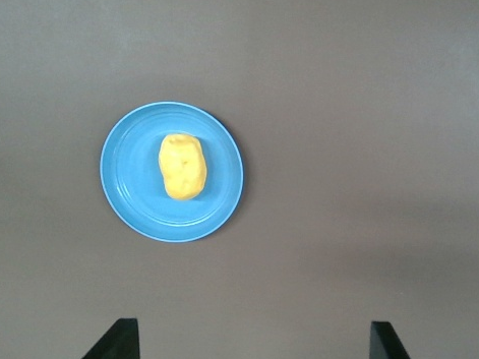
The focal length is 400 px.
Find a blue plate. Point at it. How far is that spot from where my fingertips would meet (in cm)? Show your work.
Where the fingertips would meet: at (258, 328), depth ~ 16.4 cm
Blue plate: at (131, 178), depth ~ 56.3 cm
Ahead = object depth - fingertip depth = 56.3 - 16.4 = 39.9 cm
Right of the fingertips ~ -20.8 cm
Down from the fingertips ~ -7.0 cm
Straight-line distance = sqrt(ahead**2 + right**2 + down**2) = sqrt(39.9**2 + (-20.8)**2 + (-7.0)**2) = 45.5 cm
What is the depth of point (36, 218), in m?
0.58
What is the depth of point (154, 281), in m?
0.60
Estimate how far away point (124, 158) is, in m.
0.56
